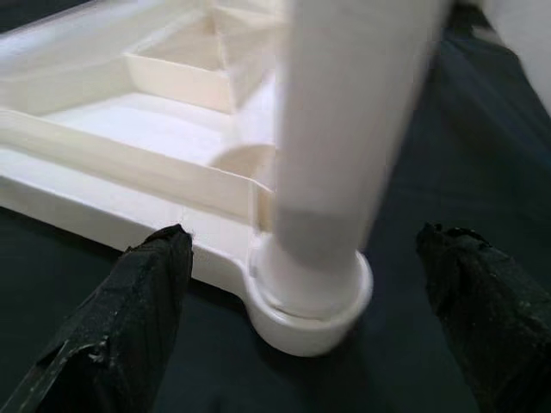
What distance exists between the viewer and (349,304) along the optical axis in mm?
164

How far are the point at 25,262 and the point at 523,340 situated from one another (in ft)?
0.781

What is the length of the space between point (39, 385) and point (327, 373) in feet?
0.450

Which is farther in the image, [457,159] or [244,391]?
[457,159]

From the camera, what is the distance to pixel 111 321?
60mm

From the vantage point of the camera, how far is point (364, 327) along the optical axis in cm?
17.9

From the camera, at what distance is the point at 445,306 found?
8.6cm

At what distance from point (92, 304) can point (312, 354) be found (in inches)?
5.05

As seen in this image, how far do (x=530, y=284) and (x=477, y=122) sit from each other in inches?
12.24

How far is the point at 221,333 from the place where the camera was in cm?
17.5

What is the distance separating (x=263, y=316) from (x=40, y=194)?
6.06 inches

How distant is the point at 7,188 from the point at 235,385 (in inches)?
7.32

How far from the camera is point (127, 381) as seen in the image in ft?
0.206

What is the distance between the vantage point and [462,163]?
0.927 ft

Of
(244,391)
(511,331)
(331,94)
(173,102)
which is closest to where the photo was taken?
(511,331)

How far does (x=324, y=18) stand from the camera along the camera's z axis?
0.082m

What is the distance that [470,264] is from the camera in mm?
78

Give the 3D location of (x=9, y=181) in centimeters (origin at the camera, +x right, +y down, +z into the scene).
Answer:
(-16.3, -1.3, 21.1)

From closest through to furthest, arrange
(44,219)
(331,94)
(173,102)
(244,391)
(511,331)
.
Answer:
(511,331), (331,94), (244,391), (44,219), (173,102)

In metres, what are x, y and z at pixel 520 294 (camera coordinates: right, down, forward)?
(0.047, 0.017, 0.066)

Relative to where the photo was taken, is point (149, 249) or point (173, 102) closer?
point (149, 249)

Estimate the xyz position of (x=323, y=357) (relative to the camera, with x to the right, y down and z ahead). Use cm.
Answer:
(2.3, 7.5, 16.8)

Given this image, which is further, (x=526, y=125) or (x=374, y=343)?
(x=526, y=125)
